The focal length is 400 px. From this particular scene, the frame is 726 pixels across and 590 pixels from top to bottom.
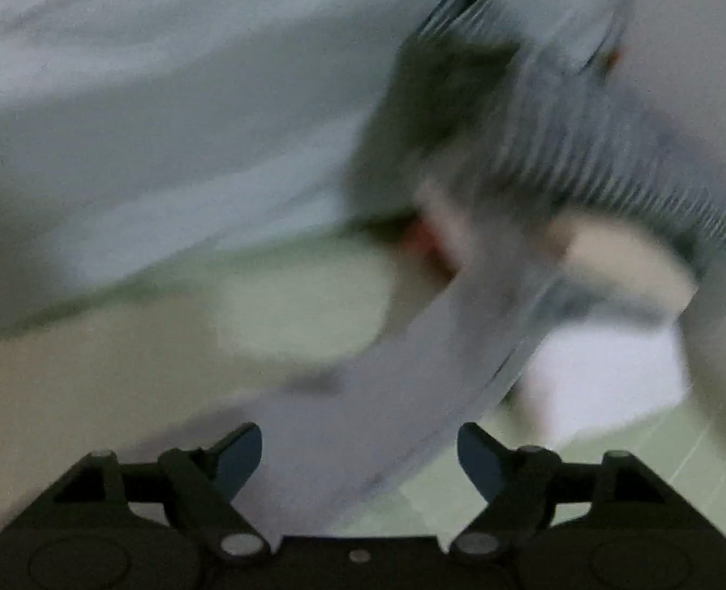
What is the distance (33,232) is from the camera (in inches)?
10.35

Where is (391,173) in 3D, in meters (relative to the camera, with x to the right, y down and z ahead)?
(0.031, -0.133, 0.425)

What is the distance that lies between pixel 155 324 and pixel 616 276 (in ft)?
1.206

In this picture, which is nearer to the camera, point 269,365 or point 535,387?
point 535,387

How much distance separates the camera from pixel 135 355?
0.926 feet

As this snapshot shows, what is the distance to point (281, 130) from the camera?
1.091ft

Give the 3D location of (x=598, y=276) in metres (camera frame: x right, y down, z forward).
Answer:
(0.160, -0.015, 0.241)

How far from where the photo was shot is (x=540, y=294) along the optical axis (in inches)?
9.42

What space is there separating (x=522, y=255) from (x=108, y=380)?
314 mm

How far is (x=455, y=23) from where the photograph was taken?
273 mm

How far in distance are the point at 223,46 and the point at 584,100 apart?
247 mm

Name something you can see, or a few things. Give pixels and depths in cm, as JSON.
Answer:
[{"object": "ribbed grey sleeve", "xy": [623, 171], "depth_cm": 19.3}]

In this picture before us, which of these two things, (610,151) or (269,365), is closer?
(610,151)

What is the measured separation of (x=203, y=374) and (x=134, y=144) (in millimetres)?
193

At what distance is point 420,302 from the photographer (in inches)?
14.98

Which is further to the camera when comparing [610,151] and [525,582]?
[610,151]

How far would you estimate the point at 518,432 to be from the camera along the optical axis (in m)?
0.265

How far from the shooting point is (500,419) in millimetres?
273
